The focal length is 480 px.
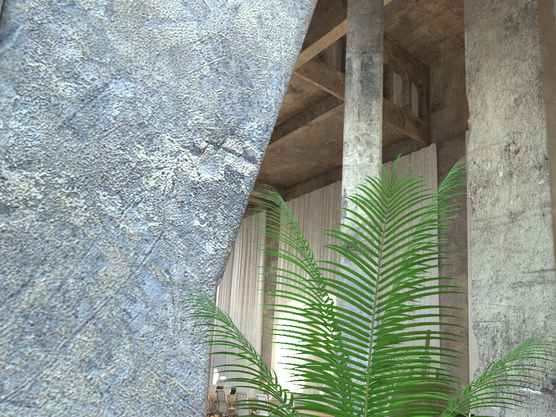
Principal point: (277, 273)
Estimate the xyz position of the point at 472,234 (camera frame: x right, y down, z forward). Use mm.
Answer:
(1560, -307, 3835)

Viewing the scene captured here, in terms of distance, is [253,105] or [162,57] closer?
[162,57]

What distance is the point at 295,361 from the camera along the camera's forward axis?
1805cm

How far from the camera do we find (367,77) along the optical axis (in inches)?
165

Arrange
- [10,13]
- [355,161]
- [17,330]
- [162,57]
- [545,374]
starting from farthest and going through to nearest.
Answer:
[355,161]
[545,374]
[162,57]
[10,13]
[17,330]

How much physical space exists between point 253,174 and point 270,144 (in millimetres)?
14660

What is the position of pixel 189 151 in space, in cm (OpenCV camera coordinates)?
(-25, -35, 137)

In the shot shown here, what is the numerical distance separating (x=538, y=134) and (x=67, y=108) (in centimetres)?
347

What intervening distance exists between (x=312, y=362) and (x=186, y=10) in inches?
47.0

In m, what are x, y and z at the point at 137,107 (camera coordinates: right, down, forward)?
(-0.38, -0.45, 1.28)

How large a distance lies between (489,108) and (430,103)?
12444 millimetres

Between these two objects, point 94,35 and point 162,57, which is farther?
point 162,57

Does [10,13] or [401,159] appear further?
[401,159]

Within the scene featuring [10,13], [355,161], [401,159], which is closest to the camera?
[10,13]

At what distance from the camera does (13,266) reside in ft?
3.45

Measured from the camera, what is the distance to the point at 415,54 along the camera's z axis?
1502 cm

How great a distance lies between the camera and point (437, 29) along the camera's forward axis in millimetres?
13897

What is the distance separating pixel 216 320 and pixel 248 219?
16.9 feet

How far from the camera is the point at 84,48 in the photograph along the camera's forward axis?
1.22 metres

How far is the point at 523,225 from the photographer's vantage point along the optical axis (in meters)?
3.52

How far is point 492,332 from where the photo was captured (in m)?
3.56

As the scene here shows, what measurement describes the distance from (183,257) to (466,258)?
43.3 feet

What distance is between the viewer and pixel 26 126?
1106 mm
